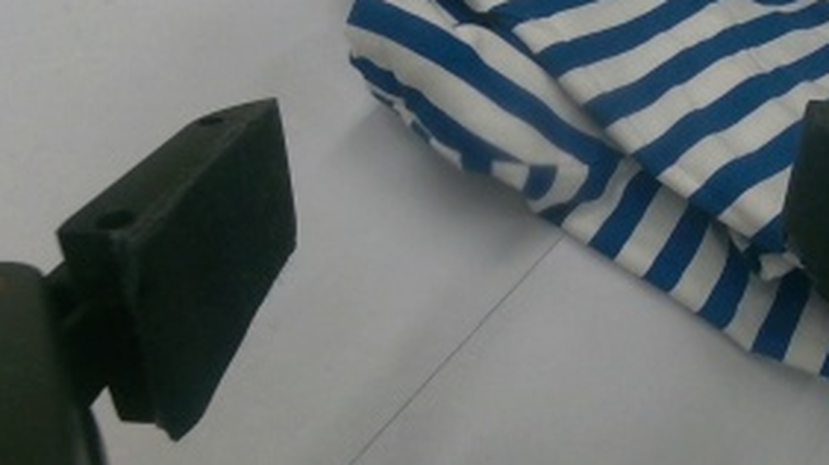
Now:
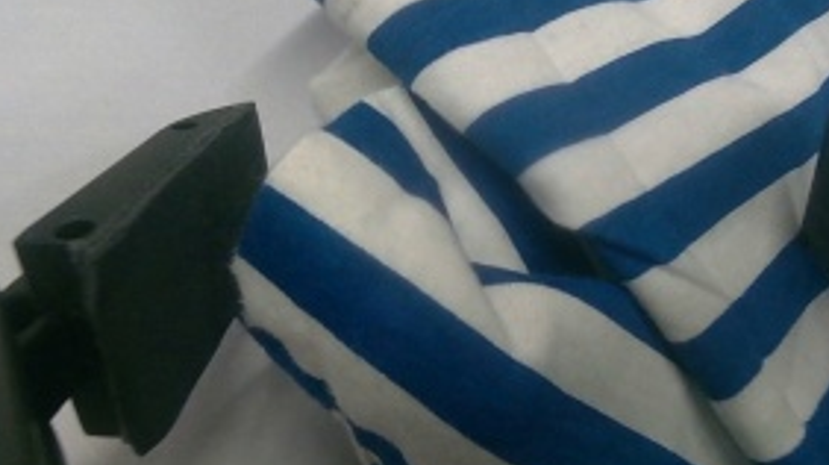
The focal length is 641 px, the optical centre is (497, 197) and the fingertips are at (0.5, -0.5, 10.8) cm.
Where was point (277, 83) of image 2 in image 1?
[347, 3]
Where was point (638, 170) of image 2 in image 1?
out of view
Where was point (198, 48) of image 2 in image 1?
out of view
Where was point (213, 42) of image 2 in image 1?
out of view
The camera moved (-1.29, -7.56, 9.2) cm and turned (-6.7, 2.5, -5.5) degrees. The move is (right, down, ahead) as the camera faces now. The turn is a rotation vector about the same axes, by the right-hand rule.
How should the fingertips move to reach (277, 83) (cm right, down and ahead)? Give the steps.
Same point in image 1: (347, 3)
Lens distortion: small
Corrected for the turn = (347, 3) rotated by (6.7, -2.5, 5.5) degrees = (334, -101)
Disparity in y = -101 - 83 = -184 px
Pixels from centre = -101 - 197 = -298 px
Depth = (focal length · move down - pixels from centre · move ahead) / disparity = (641 · (-7.56) - (-298) · 9.2) / (-184) = (-4845.96 - (-2741.6)) / (-184) = -2104.36 / (-184) = 11.4 cm
Right of the camera = (x - centre x) · depth / focal length = (277 - 497) · 11.4 / 641 = -3.9 cm
Down from the camera = (y - centre y) · depth / focal length = (83 - 197) · 11.4 / 641 = -2.0 cm
Offset = (right, down, depth) - fingertips = (-3.9, -2.0, 11.4) - (0.5, -0.5, 10.8) = (-4.4, -1.5, 0.6) cm
Between the fingers? maybe
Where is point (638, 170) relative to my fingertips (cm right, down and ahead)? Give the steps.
Same point in image 1: out of view, so can't triangulate
Depth by eye ≈ 8.1 cm
Right of the camera = (x - centre x) · depth / focal length = (638 - 497) · 8.1 / 641 = 1.8 cm
Down from the camera = (y - centre y) · depth / focal length = (170 - 197) · 8.1 / 641 = -0.3 cm
Offset = (right, down, depth) - fingertips = (1.8, -0.3, 8.1) - (0.5, -0.5, 10.8) = (1.3, 0.2, -2.7) cm
Between the fingers? maybe
